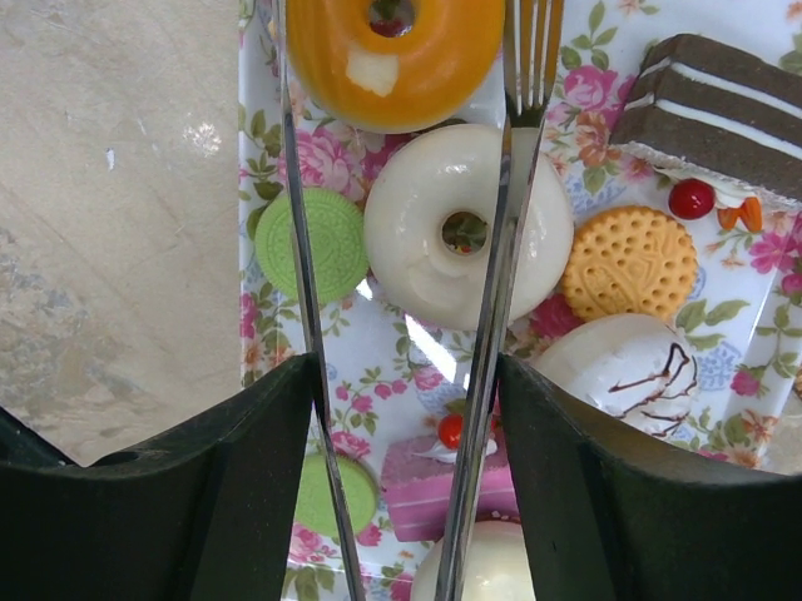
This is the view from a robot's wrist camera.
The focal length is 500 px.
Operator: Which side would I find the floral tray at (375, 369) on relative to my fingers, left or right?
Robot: Left, that's it.
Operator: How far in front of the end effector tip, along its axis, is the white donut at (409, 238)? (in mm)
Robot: 38 millimeters.
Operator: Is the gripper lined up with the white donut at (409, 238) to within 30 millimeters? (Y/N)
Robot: Y.
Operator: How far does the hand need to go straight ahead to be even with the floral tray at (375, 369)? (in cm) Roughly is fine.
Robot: About 3 centimeters.
